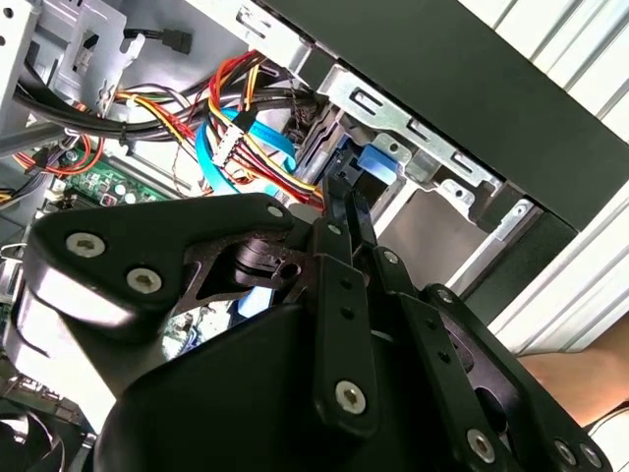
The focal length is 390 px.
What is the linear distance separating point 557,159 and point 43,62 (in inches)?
12.84

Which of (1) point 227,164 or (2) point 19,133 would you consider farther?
(2) point 19,133

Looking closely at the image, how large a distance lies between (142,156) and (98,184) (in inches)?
1.61

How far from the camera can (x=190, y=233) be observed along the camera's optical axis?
87 mm

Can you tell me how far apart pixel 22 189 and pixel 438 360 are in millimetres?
332

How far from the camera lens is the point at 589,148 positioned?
0.146m

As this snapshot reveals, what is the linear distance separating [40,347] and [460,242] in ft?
0.570

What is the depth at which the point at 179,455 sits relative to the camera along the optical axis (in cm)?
5.2

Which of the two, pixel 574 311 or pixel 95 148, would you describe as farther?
pixel 574 311

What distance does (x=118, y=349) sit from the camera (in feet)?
0.223

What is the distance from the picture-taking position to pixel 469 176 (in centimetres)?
15.5

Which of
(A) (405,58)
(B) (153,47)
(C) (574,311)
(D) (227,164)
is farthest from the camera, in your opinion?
(C) (574,311)

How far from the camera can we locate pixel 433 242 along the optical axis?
0.232m

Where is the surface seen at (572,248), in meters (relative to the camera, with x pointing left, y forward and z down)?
(-0.243, 0.361, 0.013)

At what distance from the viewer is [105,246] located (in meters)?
0.072

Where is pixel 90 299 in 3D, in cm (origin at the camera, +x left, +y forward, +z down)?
(3.7, 6.4, 1.1)

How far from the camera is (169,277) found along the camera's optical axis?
0.073m

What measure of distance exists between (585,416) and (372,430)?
432 millimetres

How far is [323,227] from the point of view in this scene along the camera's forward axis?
0.388 feet

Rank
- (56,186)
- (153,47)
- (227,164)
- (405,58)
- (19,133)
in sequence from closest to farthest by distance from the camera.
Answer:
(405,58) → (227,164) → (19,133) → (153,47) → (56,186)

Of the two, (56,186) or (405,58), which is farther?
(56,186)

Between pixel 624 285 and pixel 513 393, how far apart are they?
0.382 meters

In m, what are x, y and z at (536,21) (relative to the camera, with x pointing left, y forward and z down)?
(-0.166, 0.286, -0.158)
